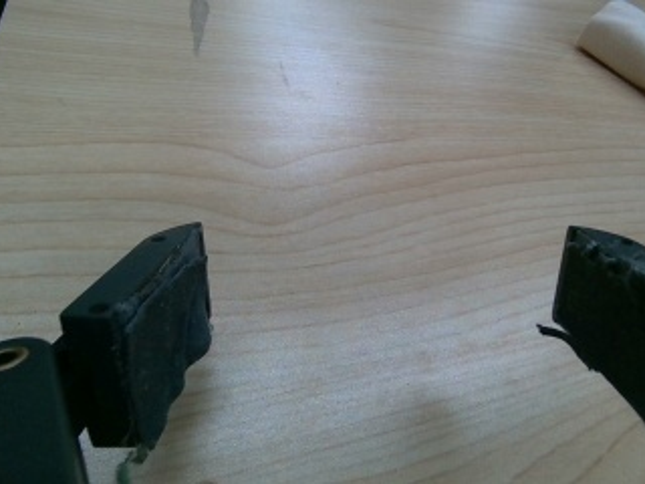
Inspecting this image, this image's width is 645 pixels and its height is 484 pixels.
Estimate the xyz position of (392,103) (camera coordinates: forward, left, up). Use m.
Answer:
(0.187, -0.030, 0.059)

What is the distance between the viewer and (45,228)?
0.396 ft

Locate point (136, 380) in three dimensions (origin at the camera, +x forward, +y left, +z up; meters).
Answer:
(0.066, 0.028, -0.021)

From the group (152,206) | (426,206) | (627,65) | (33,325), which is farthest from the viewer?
(627,65)

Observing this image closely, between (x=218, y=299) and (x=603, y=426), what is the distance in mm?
111

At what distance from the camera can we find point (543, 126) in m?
0.20

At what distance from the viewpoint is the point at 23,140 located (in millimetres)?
137

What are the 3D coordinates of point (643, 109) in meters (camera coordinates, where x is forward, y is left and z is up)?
(0.232, -0.177, 0.073)

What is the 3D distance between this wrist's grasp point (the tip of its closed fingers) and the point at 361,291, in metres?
0.02

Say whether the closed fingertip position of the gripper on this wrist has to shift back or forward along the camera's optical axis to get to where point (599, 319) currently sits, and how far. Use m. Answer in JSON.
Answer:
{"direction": "back", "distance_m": 0.032}

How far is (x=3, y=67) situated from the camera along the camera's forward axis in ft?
0.51

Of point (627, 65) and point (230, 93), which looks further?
point (627, 65)

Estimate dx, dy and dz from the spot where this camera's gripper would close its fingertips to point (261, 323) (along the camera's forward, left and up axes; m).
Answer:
(0.004, 0.030, -0.014)

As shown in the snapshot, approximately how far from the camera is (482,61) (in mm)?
227

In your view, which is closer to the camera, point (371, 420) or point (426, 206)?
point (371, 420)

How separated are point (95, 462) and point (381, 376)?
0.217ft

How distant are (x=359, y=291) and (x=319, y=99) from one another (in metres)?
0.09

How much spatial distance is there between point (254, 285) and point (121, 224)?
4.2 cm

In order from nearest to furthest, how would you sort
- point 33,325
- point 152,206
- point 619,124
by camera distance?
point 33,325 → point 152,206 → point 619,124

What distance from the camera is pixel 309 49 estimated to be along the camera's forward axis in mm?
200

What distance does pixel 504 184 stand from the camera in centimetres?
17.0

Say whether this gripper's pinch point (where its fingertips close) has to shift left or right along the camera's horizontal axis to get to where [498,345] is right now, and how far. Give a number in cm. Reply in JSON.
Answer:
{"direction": "right", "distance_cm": 3.8}

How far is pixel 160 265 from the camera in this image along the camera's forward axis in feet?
0.25

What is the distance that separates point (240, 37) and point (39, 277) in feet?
0.44

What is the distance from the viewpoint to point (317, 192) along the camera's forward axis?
148mm

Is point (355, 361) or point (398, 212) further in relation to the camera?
point (398, 212)

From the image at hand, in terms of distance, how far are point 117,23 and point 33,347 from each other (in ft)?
0.54
